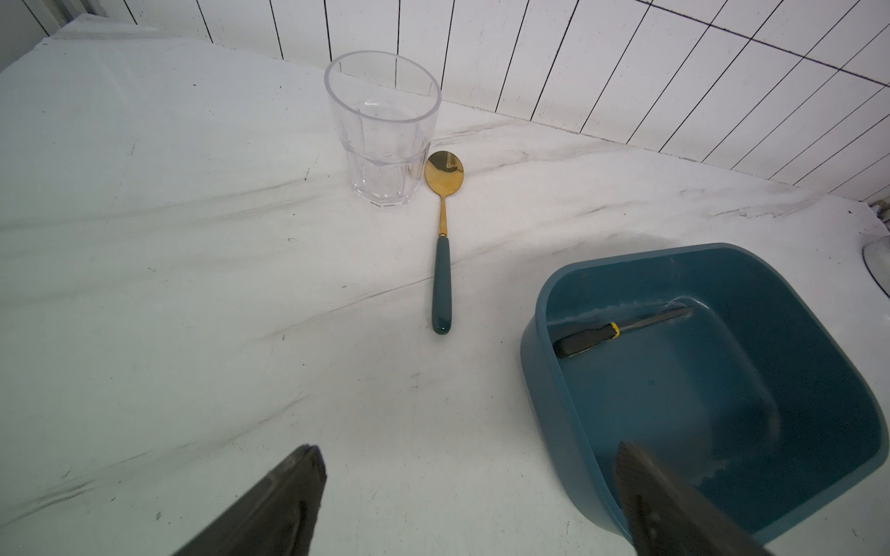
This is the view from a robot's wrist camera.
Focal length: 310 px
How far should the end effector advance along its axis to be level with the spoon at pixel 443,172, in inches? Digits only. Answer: 9.9
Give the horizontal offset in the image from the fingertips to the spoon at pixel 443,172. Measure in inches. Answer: left by 0.6
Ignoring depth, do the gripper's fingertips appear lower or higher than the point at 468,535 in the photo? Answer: higher
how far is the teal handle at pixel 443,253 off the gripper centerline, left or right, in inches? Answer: left by 0.5
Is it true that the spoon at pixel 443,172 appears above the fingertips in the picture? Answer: yes
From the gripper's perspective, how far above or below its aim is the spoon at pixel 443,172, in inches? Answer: up by 1.5
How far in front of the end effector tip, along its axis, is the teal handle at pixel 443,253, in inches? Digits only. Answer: 7.3
